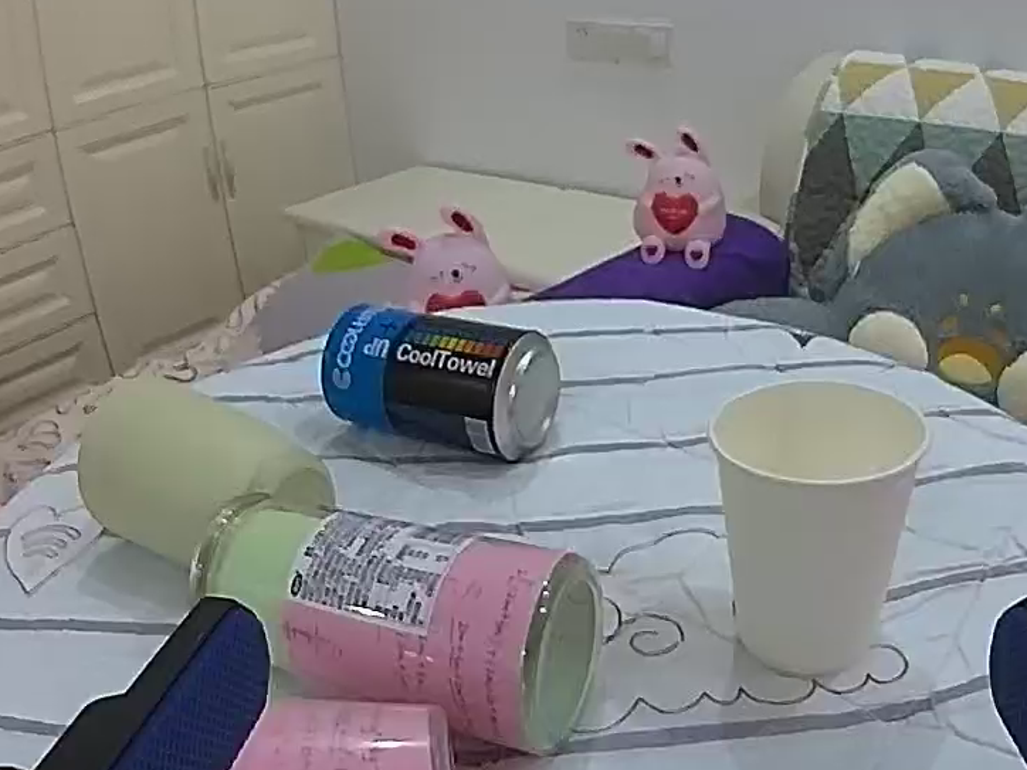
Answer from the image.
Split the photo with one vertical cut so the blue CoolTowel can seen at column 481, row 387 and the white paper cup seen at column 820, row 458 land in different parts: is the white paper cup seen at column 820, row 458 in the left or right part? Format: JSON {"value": "right"}
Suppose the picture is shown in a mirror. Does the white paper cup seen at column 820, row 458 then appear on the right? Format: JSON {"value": "no"}
